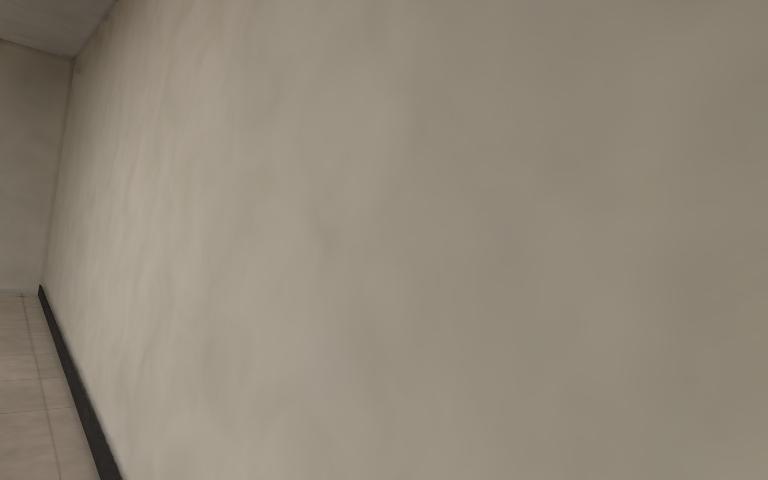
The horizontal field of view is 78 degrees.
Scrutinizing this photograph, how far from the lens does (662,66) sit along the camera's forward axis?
0.584 metres

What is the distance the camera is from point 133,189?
8.942 ft

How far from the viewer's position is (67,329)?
406.4cm

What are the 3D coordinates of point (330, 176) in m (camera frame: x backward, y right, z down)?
(-1.136, -0.127, -0.151)

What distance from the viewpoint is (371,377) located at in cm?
94.0

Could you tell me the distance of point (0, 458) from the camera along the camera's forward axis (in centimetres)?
244.6

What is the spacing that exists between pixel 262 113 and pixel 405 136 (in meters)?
0.703

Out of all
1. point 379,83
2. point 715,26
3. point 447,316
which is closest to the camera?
point 715,26

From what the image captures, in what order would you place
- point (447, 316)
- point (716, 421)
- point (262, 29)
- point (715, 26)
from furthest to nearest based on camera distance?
point (262, 29) → point (447, 316) → point (715, 26) → point (716, 421)

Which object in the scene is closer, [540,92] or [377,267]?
[540,92]

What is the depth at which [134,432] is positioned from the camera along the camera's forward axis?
2.169 meters

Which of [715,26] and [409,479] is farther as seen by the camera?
[409,479]

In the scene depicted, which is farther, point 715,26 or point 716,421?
point 715,26

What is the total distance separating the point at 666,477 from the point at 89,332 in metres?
3.621

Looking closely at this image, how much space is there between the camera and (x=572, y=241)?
64.9 centimetres

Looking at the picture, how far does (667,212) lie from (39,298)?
22.851 ft

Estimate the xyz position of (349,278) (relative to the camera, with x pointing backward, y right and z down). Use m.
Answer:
(-1.033, -0.074, 0.083)

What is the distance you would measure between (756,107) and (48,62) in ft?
24.039

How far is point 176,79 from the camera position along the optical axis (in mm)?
2280

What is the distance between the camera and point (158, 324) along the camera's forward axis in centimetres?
206.8

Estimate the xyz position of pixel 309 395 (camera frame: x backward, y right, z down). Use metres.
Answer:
(-1.102, -0.172, 0.358)

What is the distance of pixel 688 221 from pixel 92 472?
2911 mm

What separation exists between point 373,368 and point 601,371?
1.497ft
